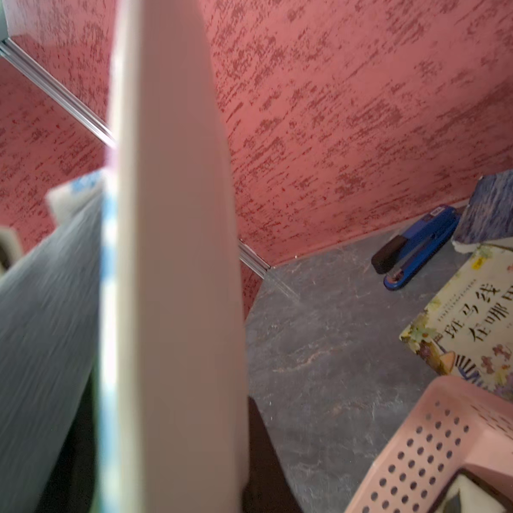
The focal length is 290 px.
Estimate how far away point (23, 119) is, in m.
0.76
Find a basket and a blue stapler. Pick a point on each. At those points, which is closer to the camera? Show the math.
Basket: pixel (460, 430), depth: about 28.8 cm
Blue stapler: pixel (412, 248), depth: about 47.0 cm
Comparison: 28.8 < 47.0
Answer: basket
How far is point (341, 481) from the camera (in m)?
0.38
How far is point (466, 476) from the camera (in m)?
0.28
